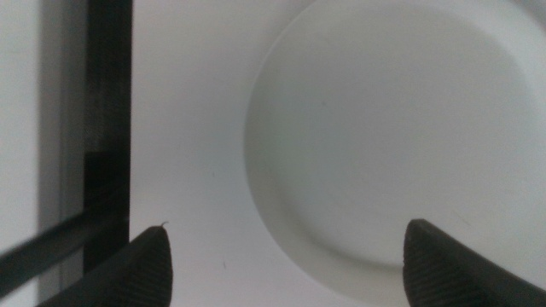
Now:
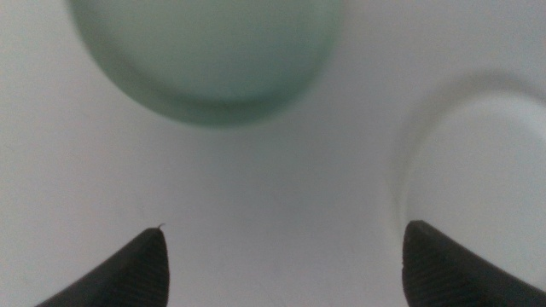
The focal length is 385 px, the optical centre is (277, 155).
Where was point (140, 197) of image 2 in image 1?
out of view
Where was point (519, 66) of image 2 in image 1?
out of view
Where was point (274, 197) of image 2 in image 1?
out of view
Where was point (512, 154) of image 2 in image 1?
out of view
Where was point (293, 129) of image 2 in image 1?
out of view
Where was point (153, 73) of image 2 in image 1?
out of view
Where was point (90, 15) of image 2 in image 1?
out of view
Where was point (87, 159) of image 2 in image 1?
out of view
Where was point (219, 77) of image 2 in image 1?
out of view
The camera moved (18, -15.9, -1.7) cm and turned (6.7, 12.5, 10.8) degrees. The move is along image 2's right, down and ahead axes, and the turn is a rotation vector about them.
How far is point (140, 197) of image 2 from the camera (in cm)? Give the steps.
Same point in image 1: out of view, so can't triangulate
Depth by eye: about 27.3 cm
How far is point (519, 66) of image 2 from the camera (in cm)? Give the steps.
Same point in image 1: out of view, so can't triangulate
Depth by eye: about 33.3 cm
